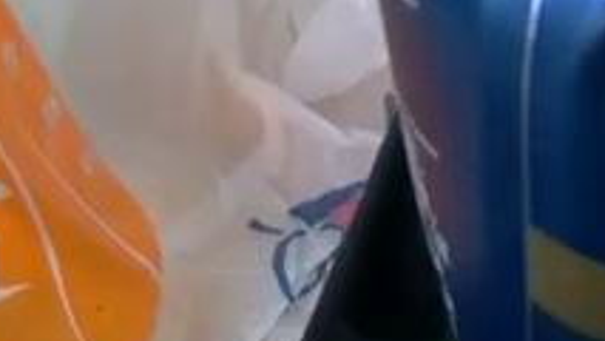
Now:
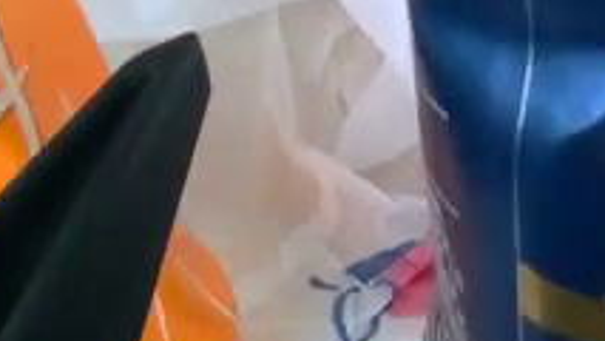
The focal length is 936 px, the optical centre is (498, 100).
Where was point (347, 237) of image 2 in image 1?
[293, 175]
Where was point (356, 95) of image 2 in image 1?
[307, 17]
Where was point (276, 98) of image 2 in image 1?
[216, 18]
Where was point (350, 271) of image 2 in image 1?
[295, 212]
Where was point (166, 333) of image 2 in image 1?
[62, 287]
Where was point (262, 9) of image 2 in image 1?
out of view
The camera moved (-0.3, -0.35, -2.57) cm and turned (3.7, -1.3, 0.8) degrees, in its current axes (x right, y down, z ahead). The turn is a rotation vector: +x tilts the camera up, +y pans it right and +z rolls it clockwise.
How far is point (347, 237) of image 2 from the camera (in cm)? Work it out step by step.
In image 1: (293, 175)
Lens distortion: small
Corrected for the turn = (293, 175) rotated by (-3.7, 1.3, -0.8) degrees = (315, 238)
Disparity in x = 315 - 347 = -32 px
Pixels from centre = 315 - 498 = -183 px
Depth = (focal length * move right - pixels from centre * move ahead) / disparity = (936 * (-0.3) - (-183) * (-2.57)) / (-32) = (-280.8 - 470.31) / (-32) = -751.11 / (-32) = 23.5 cm
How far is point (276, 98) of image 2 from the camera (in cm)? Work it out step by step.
In image 1: (216, 18)
Lens distortion: small
Corrected for the turn = (216, 18) rotated by (-3.7, 1.3, -0.8) degrees = (239, 83)
Disparity in x = 239 - 276 = -37 px
Pixels from centre = 239 - 498 = -259 px
Depth = (focal length * move right - pixels from centre * move ahead) / disparity = (936 * (-0.3) - (-259) * (-2.57)) / (-37) = (-280.8 - 665.63) / (-37) = -946.43 / (-37) = 25.6 cm
